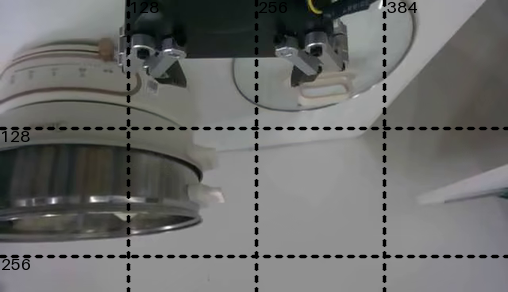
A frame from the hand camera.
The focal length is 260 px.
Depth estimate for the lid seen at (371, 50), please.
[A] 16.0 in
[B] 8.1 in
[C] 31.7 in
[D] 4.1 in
A
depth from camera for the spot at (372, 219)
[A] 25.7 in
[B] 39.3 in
A
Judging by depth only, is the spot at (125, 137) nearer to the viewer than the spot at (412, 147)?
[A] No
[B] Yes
B
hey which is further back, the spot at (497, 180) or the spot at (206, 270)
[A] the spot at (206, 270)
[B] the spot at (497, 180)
A
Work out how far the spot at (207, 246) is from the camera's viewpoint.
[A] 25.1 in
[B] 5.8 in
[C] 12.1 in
A
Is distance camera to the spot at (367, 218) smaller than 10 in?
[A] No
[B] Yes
A
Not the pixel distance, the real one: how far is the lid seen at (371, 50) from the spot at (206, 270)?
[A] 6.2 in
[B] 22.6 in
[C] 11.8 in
B
